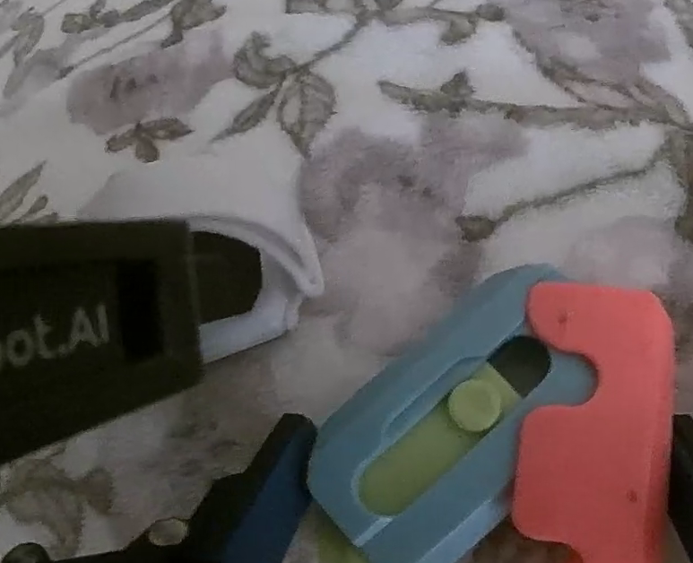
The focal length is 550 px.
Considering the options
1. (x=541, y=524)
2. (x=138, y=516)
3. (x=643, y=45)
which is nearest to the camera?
(x=541, y=524)

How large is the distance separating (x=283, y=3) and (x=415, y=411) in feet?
0.55

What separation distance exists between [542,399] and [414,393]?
0.03 meters

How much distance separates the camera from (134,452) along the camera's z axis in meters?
0.13

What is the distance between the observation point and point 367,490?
0.336 ft

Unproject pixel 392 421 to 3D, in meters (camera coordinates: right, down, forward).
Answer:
(0.008, 0.028, 0.106)

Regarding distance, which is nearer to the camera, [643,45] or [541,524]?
[541,524]

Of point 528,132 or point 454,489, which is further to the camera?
point 528,132

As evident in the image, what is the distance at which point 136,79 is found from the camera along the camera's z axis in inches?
7.84

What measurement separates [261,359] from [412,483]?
0.169 ft

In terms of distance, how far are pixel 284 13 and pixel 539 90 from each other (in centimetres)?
10.5

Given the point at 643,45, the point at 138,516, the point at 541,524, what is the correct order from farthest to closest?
the point at 643,45
the point at 138,516
the point at 541,524

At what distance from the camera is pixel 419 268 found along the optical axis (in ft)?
0.45

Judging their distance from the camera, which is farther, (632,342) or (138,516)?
(138,516)

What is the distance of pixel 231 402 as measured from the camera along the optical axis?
0.436 ft

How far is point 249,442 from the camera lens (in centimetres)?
12.8

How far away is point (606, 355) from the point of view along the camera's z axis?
0.10m

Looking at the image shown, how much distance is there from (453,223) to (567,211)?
1.17 inches

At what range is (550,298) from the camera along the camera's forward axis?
105 mm

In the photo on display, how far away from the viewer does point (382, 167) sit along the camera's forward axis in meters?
0.15

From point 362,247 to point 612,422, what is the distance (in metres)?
0.07

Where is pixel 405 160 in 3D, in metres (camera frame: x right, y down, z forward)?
(0.016, -0.033, 0.148)

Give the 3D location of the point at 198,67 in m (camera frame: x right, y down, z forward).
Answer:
(-0.059, -0.078, 0.192)
